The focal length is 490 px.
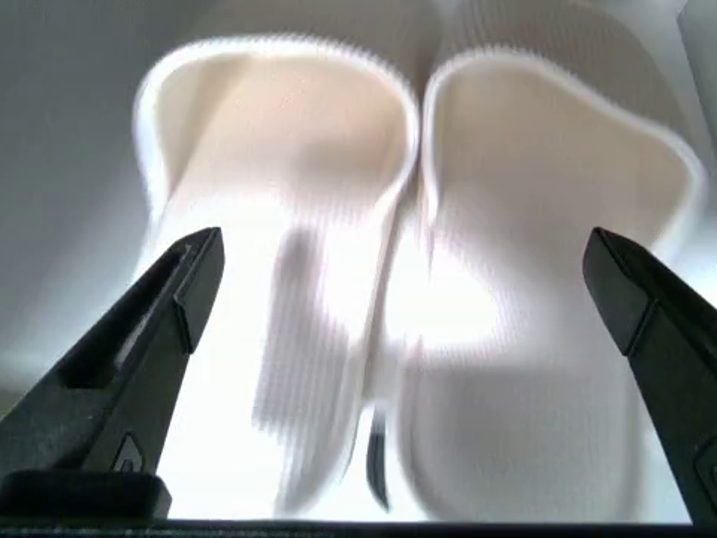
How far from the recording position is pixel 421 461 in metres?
0.14

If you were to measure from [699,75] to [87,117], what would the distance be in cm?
29.6

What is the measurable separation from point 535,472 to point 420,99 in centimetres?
12.7

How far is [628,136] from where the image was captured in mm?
166

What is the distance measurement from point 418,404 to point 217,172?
0.11m

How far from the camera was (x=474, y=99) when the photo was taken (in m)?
0.17

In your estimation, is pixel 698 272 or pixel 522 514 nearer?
pixel 522 514

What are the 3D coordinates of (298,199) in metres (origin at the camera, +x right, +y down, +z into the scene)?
(-0.022, -0.025, 0.176)

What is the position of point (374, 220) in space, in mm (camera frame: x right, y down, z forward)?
(6, -17, 175)

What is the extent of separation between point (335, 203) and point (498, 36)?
8.0cm

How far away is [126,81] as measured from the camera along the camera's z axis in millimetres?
226

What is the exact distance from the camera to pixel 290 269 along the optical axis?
165 millimetres

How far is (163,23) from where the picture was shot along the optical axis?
0.24m

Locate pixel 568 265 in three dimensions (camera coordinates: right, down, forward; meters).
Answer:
(0.073, -0.001, 0.166)

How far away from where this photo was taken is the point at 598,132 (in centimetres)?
16.8

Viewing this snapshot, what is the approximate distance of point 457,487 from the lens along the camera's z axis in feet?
0.43

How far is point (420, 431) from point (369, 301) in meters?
0.04

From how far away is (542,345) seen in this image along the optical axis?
154 millimetres

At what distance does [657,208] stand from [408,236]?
87 mm
